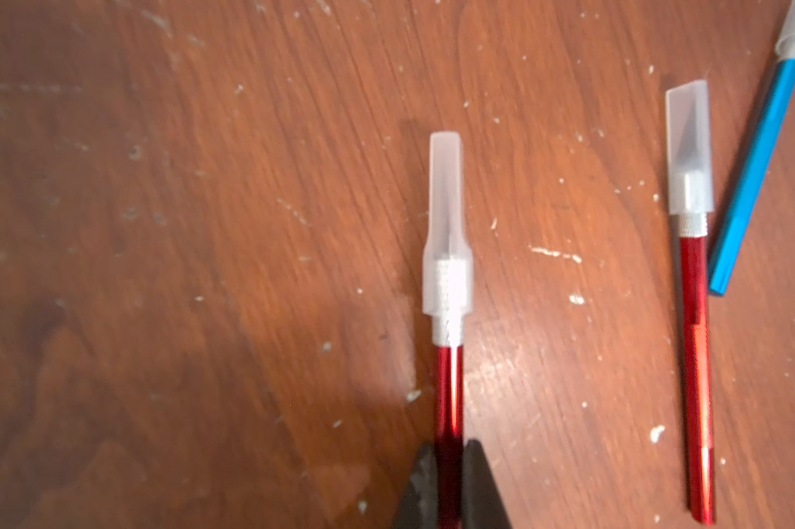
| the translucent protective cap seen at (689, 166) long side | 0.045 m. |
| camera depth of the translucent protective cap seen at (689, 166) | 0.125 m. |
